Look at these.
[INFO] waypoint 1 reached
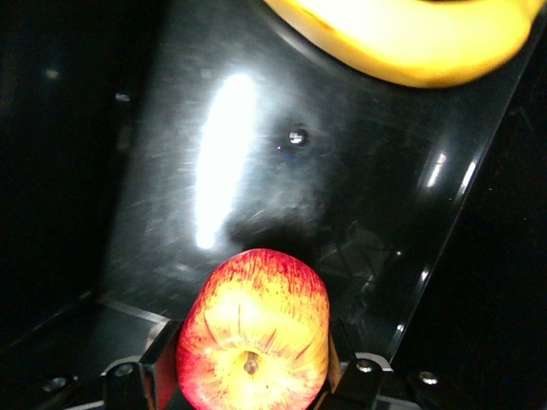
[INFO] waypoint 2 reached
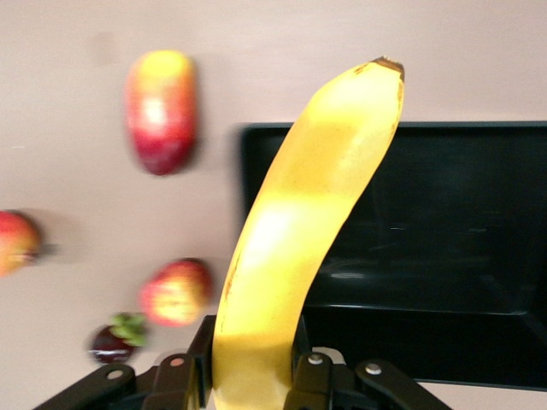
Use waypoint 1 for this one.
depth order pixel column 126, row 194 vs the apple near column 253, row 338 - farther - Pixel column 126, row 194
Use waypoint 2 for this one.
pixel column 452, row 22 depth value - 29.7 centimetres
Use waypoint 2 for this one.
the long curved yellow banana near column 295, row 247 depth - 11.6 centimetres
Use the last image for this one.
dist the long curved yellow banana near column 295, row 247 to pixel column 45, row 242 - 43.7 centimetres
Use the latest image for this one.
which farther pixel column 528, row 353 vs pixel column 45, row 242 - Pixel column 45, row 242
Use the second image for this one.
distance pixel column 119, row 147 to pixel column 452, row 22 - 35.8 centimetres
